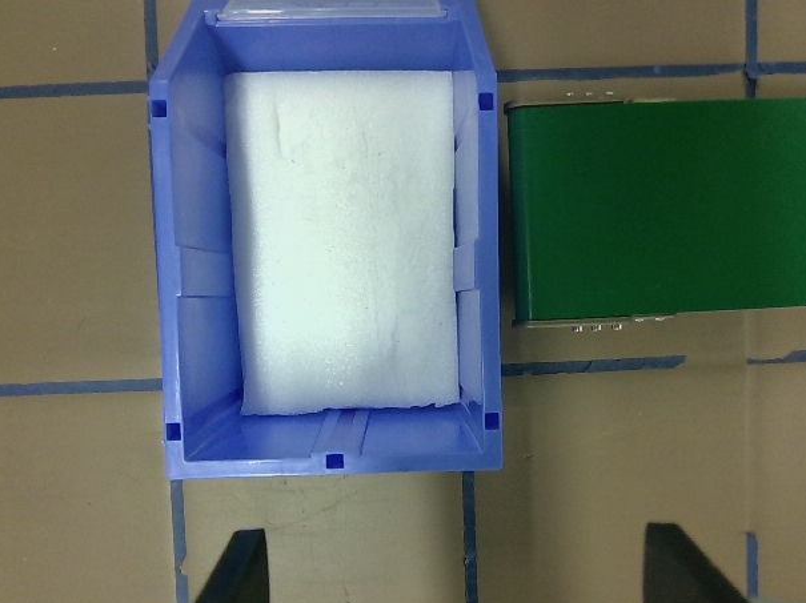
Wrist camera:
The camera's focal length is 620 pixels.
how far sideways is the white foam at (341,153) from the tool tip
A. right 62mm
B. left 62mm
B.
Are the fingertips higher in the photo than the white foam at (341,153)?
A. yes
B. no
B.
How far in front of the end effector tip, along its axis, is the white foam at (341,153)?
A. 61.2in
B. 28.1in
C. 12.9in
C.
